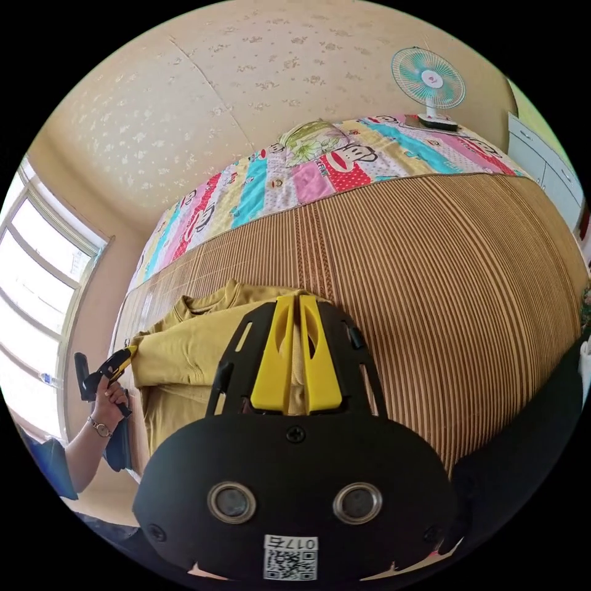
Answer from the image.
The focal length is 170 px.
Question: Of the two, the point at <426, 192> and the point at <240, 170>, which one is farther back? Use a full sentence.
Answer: Comparing the point at <240, 170> and the point at <426, 192>, the more distant object is the point at <240, 170>.

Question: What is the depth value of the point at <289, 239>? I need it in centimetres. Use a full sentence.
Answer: Looking through the camera, the point at <289, 239> is about 39.0 cm away.

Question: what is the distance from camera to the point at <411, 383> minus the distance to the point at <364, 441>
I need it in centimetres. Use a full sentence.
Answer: The depth of the point at <411, 383> minus the depth of the point at <364, 441> comes out to 14.9 cm.

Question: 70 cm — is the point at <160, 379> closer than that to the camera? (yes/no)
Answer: yes

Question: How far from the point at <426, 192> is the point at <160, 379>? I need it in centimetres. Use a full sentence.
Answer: The distance of the point at <160, 379> from the point at <426, 192> is about 74.7 cm.

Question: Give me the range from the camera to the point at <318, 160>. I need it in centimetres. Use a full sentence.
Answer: The depth of the point at <318, 160> is 53.2 cm.

